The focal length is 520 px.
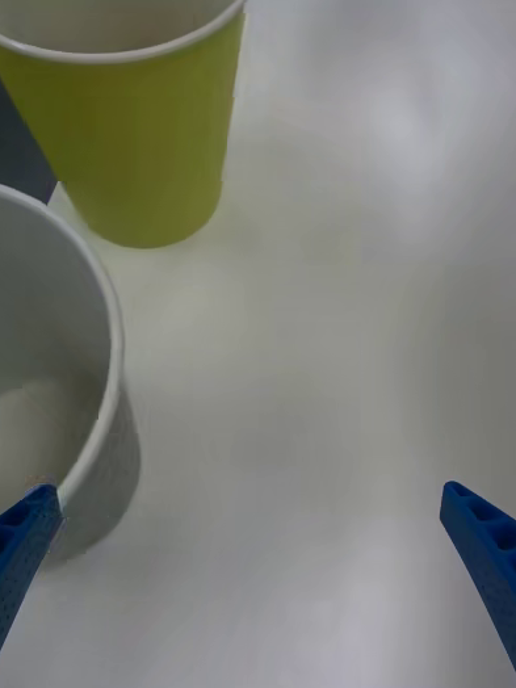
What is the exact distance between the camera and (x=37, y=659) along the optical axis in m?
0.37

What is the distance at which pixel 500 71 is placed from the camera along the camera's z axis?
67.8 cm

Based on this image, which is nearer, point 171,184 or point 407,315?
point 171,184

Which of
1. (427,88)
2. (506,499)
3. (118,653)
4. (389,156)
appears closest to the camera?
(118,653)

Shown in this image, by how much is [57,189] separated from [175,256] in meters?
0.15

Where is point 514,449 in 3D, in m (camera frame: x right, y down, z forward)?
(0.230, 0.095, 0.461)

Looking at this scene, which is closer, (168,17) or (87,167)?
(87,167)

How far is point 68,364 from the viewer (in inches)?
16.98

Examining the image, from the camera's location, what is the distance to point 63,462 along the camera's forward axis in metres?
0.43

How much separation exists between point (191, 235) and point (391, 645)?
41.2 cm

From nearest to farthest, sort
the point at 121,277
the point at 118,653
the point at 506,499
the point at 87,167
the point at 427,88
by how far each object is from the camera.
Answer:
the point at 118,653 < the point at 87,167 < the point at 506,499 < the point at 121,277 < the point at 427,88

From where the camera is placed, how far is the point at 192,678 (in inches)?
14.67

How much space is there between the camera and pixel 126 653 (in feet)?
1.24

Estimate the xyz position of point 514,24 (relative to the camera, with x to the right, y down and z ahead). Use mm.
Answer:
(356, -445, 721)

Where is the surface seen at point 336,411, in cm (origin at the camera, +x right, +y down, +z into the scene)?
(7.1, 6.1, 46.6)

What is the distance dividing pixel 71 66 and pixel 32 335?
0.19 metres

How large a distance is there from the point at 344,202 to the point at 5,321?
0.37 m

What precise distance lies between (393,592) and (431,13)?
74.2cm

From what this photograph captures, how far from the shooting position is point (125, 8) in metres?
0.46

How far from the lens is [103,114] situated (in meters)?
0.35

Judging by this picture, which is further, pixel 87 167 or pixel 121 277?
pixel 121 277

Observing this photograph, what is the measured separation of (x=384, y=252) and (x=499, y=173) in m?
0.19

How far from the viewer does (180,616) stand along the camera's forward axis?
38.9cm
